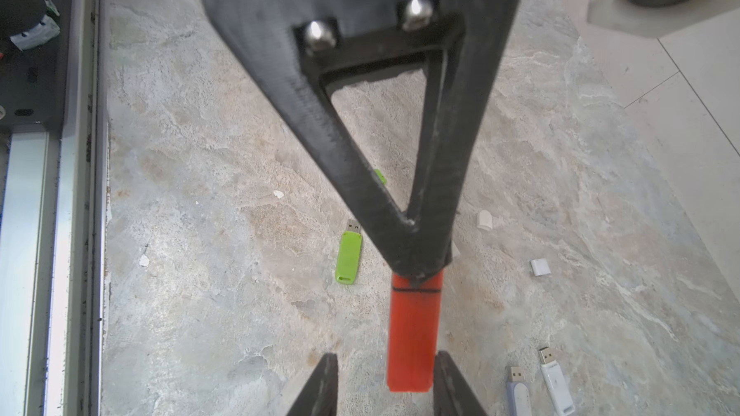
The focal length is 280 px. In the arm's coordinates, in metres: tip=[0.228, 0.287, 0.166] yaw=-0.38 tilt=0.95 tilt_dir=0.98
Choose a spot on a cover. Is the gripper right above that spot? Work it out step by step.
Cover: at (413, 338)
Going straight down, the gripper lands at: (385, 363)
Offset right in the image ≈ 0.008 m
Offset up in the image ≈ 0.007 m
Image right, in the arm's axes = (cos(yaw), sin(yaw)) = (cos(-0.38), sin(-0.38)) = (0.929, -0.371)
Image up, in the arm's axes = (-sin(yaw), cos(yaw)) = (0.371, 0.929)
Move = offset right · image right + offset up · image up = 0.008 · (0.929, -0.371) + 0.007 · (0.371, 0.929) = (0.010, 0.004) m
New position = tip + move = (0.228, 0.287) + (0.010, 0.004) = (0.238, 0.291) m
Length of the move = √(0.010² + 0.004²) = 0.011 m
Lined up (within 0.02 m)? 0.011 < 0.02, so yes
